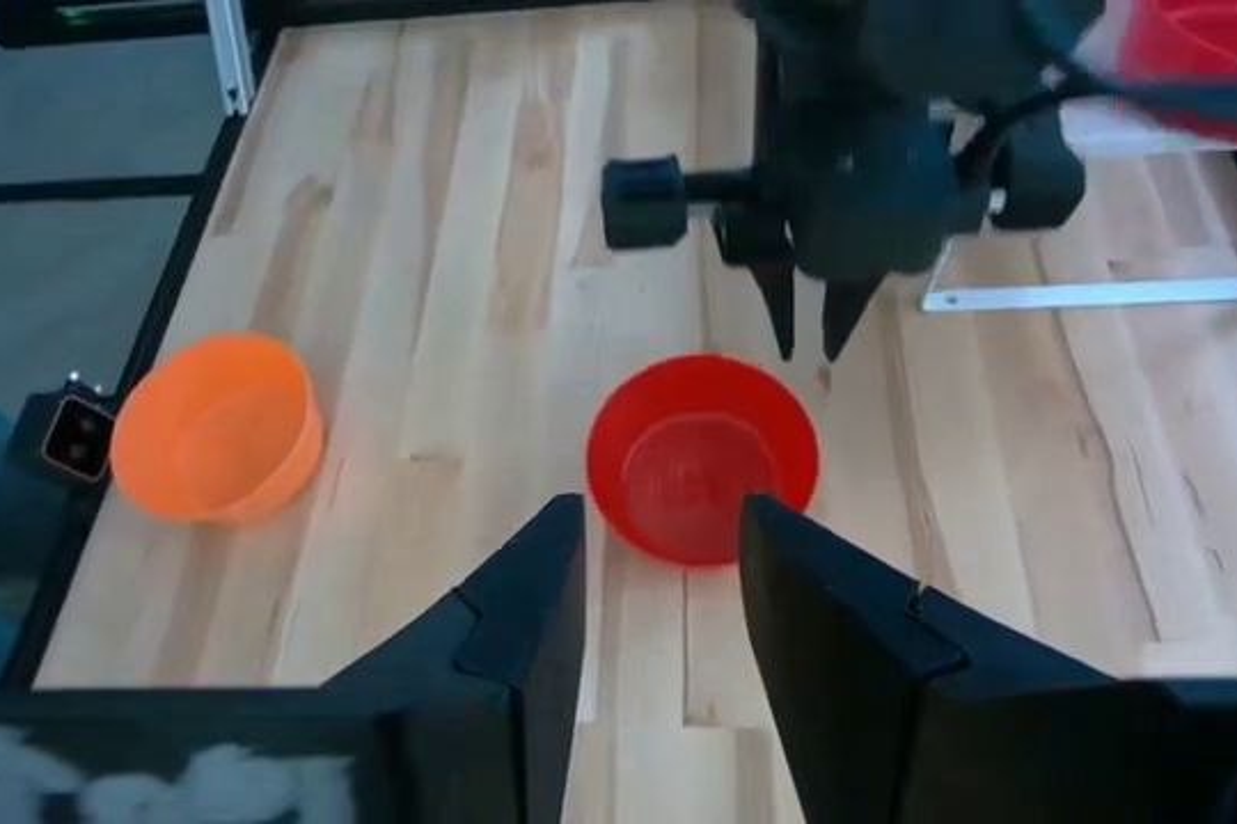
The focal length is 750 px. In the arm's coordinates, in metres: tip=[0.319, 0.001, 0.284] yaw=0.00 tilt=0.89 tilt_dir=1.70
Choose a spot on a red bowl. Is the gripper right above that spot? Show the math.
Red bowl: pixel (699, 438)
Spot straight below the gripper: (723, 741)
Error right in the picture ≈ -0.002 m
Error up in the picture ≈ 0.161 m
Picture right, in the arm's axes = (cos(yaw), sin(yaw)) = (cos(0.00), sin(0.00)) = (1.000, 0.000)
Picture up, in the arm's axes = (-sin(yaw), cos(yaw)) = (0.000, 1.000)
Move = error right · picture right + error up · picture up = -0.002 · (1.000, 0.000) + 0.161 · (0.000, 1.000) = (-0.002, 0.161) m
Goal = tip + move = (0.319, 0.001) + (-0.002, 0.161) = (0.317, 0.162) m
Length of the move = √((-0.002)² + 0.161²) = 0.161 m
Lined up (within 0.02 m)? 0.161 ≥ 0.02, so no
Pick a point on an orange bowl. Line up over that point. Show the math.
Orange bowl: pixel (216, 433)
Spot straight below the gripper: (723, 741)
Error right in the picture ≈ -0.304 m
Error up in the picture ≈ 0.180 m
Picture right, in the arm's axes = (cos(yaw), sin(yaw)) = (cos(0.00), sin(0.00)) = (1.000, 0.000)
Picture up, in the arm's axes = (-sin(yaw), cos(yaw)) = (0.000, 1.000)
Move = error right · picture right + error up · picture up = -0.304 · (1.000, 0.000) + 0.180 · (0.000, 1.000) = (-0.304, 0.180) m
Goal = tip + move = (0.319, 0.001) + (-0.304, 0.180) = (0.015, 0.181) m
Length of the move = √((-0.304)² + 0.180²) = 0.353 m
Lined up already (within 0.02 m)? 0.353 ≥ 0.02, so no
